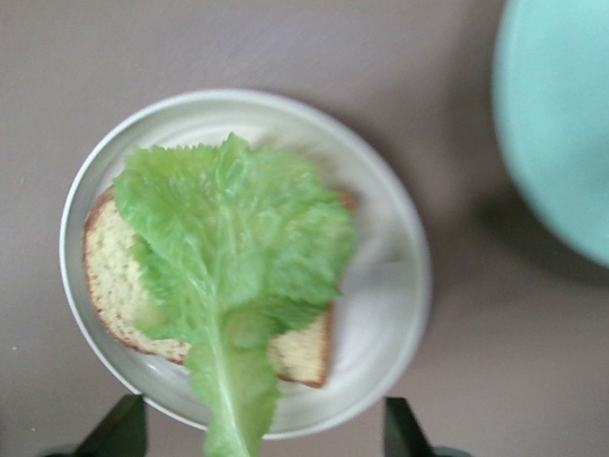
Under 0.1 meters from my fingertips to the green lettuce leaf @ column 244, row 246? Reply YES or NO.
YES.
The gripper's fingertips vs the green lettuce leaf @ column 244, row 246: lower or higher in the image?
Lower.
